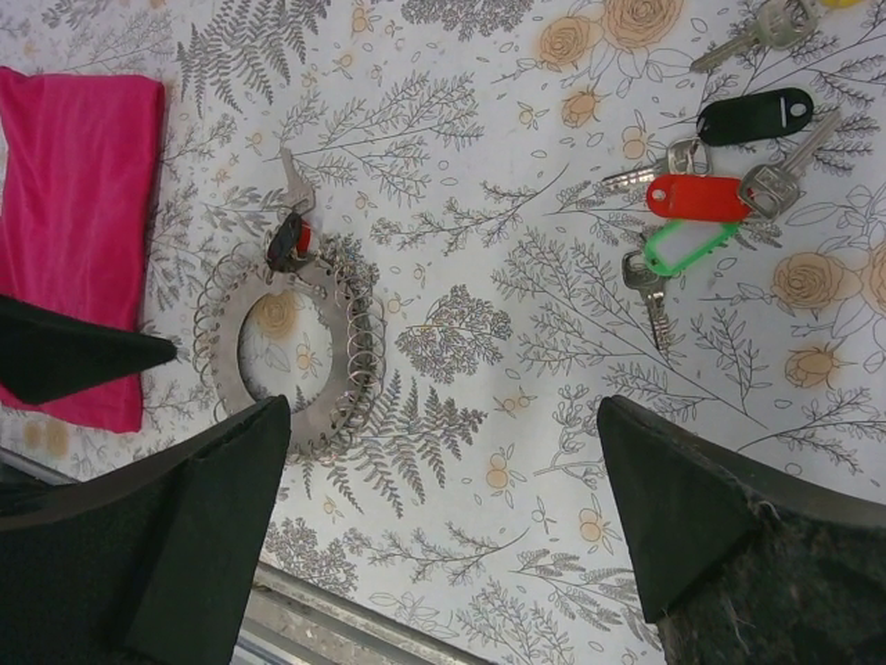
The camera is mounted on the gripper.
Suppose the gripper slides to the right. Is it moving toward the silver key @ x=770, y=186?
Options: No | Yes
Yes
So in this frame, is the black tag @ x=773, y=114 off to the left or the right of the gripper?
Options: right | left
right
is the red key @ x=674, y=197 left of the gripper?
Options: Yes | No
No
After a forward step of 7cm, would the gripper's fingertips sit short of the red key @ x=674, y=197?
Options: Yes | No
Yes
